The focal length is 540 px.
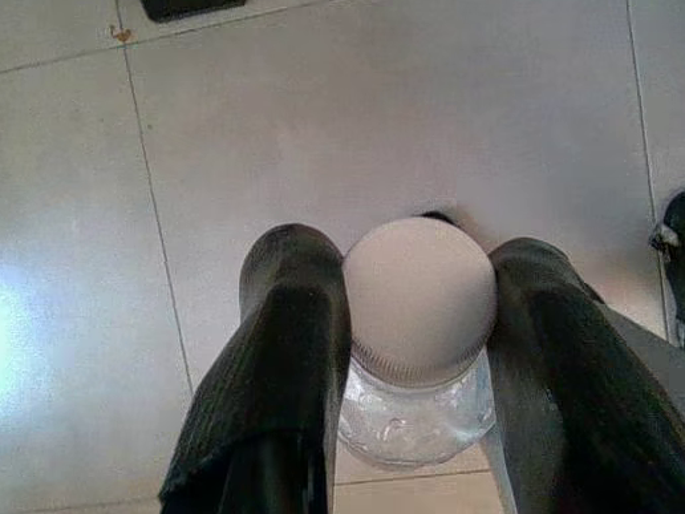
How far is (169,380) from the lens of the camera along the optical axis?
716mm

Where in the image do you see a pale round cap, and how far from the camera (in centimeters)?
[421, 300], 8.9 centimeters

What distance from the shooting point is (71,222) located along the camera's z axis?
0.710m

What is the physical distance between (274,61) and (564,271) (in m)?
0.607

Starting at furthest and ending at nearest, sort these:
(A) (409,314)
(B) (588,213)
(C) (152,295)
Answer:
(C) (152,295), (B) (588,213), (A) (409,314)

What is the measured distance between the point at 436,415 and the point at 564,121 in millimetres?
563

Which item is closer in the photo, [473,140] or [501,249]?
[501,249]

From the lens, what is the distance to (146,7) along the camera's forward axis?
0.635 m

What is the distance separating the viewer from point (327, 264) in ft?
0.293

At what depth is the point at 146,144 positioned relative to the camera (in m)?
0.676

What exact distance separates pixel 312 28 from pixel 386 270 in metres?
0.595

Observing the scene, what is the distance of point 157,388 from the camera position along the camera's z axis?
720 mm

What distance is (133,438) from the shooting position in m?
0.737

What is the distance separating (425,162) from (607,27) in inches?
9.68

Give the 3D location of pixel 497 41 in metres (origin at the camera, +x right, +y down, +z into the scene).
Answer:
(0.173, -0.241, 0.589)

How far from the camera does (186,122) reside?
0.663 m

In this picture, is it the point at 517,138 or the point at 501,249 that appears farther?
the point at 517,138

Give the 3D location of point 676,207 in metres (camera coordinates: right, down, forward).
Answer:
(0.366, -0.054, 0.572)

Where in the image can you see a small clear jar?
(414, 407)
